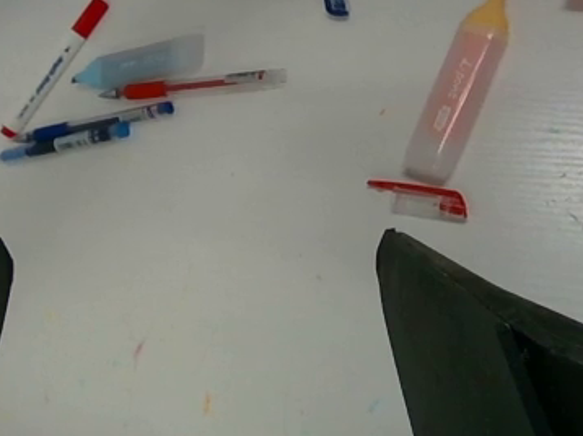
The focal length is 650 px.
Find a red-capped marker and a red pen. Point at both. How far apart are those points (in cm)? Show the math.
Red-capped marker: pixel (93, 12), depth ~ 46.0 cm
Red pen: pixel (249, 80), depth ~ 38.1 cm
Gap across the image ~ 12.3 cm
Depth gap = 46.0 - 38.1 = 7.9 cm
Distance = sqrt(gap across the image**2 + depth gap**2) = sqrt(12.3**2 + 7.9**2) = 14.6 cm
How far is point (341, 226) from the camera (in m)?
0.331
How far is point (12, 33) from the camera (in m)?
0.510
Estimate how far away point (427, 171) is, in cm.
31.4
